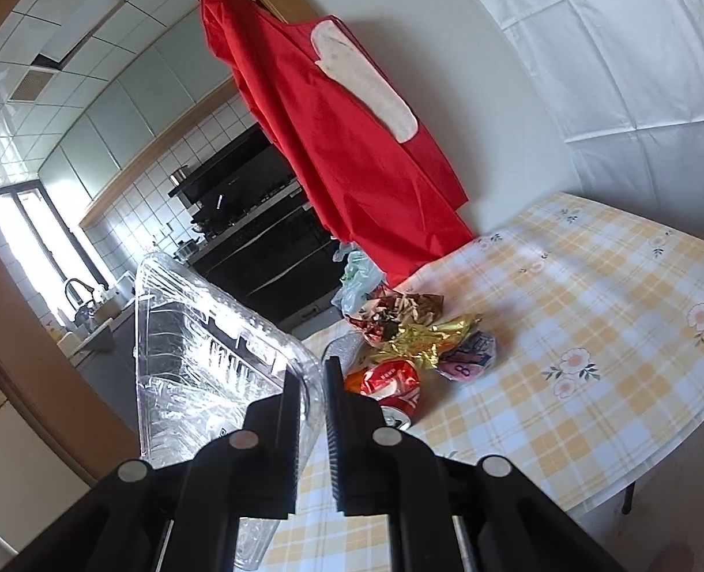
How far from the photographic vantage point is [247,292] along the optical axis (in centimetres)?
230.3

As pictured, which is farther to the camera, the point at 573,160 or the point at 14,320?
the point at 14,320

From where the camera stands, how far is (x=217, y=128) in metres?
2.41

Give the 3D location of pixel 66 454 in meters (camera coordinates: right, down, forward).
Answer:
(-1.120, 0.695, 0.957)

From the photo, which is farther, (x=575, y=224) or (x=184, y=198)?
(x=184, y=198)

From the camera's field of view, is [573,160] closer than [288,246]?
Yes

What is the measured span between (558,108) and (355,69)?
0.46 meters

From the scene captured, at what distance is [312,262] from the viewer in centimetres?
224.6

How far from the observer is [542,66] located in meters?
0.57

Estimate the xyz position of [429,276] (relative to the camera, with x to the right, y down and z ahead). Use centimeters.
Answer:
(16.3, -2.0, 73.1)

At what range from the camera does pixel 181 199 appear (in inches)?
97.73

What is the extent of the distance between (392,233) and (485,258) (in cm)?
20.3

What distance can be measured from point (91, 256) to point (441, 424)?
10.475ft

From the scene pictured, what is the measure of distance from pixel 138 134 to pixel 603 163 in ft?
8.82

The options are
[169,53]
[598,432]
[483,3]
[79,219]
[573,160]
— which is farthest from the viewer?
[79,219]

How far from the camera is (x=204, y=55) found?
1.91 metres

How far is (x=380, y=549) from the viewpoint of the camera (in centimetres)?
28.3

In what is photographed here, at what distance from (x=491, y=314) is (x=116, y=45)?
2588mm

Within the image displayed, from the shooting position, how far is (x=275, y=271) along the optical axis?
225.9 centimetres

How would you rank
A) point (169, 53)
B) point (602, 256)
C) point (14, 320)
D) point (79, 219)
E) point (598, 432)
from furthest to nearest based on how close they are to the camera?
1. point (79, 219)
2. point (169, 53)
3. point (14, 320)
4. point (602, 256)
5. point (598, 432)

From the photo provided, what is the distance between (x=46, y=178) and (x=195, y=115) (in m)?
1.51

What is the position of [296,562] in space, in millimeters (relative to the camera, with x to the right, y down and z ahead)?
(-52, 312, 308)

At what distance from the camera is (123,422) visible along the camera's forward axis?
1282 mm
